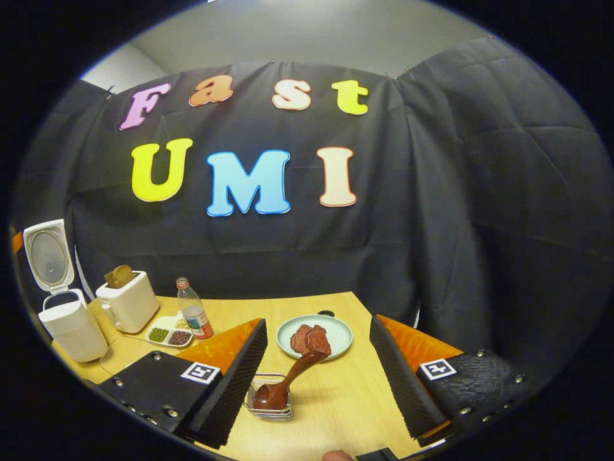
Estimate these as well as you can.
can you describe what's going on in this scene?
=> a gripper with orange and black fingers is reaching over a light wooden table set with food and kitchen items, including a toaster and a white appliance with its lid open. black curtains hang behind it, with big colorful letters stuck on them. a bit of someone's fingertip seems to show at the bottom edge.
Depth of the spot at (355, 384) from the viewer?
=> about 11.9 inches
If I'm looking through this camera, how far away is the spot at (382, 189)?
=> about 34.5 inches
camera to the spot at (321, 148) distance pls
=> about 33.1 inches
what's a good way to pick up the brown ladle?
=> grip it by the handle and lift gently
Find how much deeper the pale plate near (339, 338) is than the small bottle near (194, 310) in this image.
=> about 2.5 inches
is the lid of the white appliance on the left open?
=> yes, it's flipped up
